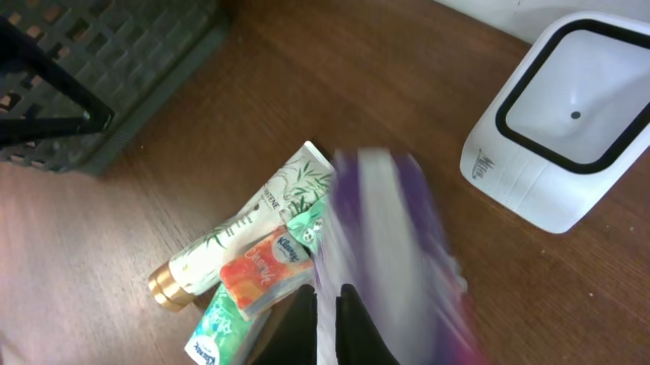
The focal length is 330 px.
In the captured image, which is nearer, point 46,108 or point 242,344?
point 242,344

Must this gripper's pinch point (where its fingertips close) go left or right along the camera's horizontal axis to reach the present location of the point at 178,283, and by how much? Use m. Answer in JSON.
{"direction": "left", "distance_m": 0.136}

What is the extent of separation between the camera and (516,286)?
24.8 centimetres

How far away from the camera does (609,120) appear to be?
19.8cm

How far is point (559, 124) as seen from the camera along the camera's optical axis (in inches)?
8.36

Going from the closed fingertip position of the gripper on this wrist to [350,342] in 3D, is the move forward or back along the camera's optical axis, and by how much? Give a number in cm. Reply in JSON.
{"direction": "back", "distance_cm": 3.1}

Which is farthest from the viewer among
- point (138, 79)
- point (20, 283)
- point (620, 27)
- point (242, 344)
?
point (20, 283)

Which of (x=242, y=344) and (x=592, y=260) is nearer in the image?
(x=592, y=260)

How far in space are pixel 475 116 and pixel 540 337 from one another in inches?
7.43

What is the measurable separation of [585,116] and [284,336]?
23.4 cm

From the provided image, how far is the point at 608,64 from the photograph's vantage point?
202 millimetres

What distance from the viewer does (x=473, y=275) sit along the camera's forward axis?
26.1cm

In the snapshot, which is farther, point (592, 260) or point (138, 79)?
point (138, 79)

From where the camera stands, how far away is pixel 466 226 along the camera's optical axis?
276mm

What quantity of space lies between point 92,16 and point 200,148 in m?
0.180

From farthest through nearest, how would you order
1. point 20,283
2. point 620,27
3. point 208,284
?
point 20,283 > point 208,284 > point 620,27

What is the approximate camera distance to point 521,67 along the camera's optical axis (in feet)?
0.752

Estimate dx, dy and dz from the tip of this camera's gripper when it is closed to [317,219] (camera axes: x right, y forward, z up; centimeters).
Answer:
(-0.4, 19.6, 0.1)

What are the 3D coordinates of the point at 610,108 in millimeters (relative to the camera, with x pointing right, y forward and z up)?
(176, 199, 44)

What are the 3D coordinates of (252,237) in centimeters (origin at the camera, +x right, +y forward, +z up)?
(-6.6, 31.2, -5.3)

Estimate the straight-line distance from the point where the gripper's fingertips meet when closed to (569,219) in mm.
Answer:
209

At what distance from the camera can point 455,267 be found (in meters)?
0.268

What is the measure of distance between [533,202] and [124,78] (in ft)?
1.541

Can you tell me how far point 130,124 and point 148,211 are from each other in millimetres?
144

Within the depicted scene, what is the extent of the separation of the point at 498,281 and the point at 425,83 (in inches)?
7.93

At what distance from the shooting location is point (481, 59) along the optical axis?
0.327m

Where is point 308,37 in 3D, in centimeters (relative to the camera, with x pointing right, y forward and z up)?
(-1.8, 43.1, 19.0)
